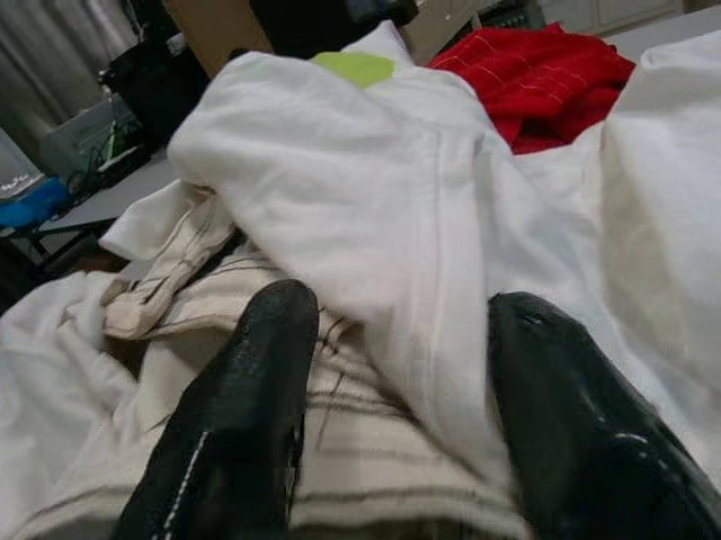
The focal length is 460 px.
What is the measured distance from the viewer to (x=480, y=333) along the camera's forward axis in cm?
8.9

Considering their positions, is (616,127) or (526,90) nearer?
(616,127)

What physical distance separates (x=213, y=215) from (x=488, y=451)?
0.141 metres

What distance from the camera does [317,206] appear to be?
12.6 cm

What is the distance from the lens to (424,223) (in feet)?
0.371

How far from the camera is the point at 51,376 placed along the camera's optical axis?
6.98 inches

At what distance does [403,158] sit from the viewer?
130 millimetres

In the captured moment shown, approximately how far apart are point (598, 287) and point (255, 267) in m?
0.100

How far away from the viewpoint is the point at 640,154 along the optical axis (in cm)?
12.5

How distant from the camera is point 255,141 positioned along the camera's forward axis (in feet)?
0.470

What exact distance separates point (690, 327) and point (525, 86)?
7.24 inches

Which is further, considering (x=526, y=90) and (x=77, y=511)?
(x=526, y=90)

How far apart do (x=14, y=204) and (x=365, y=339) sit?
1.292 metres

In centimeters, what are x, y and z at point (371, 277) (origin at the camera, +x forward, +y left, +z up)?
(10.6, -0.2, 0.0)

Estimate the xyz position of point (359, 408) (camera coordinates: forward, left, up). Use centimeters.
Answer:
(9.3, 0.1, -2.7)

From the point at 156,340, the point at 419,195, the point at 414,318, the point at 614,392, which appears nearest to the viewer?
the point at 614,392

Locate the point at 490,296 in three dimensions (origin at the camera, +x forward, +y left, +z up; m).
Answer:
(0.104, -0.029, -0.005)

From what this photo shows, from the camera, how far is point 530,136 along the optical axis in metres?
0.229

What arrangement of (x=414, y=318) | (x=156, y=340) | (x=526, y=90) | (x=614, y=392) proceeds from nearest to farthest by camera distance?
(x=614, y=392) → (x=414, y=318) → (x=156, y=340) → (x=526, y=90)

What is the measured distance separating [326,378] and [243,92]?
106mm

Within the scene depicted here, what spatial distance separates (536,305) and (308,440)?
0.170 ft

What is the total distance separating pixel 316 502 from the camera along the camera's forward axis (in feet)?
0.266

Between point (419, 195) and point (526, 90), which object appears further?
point (526, 90)
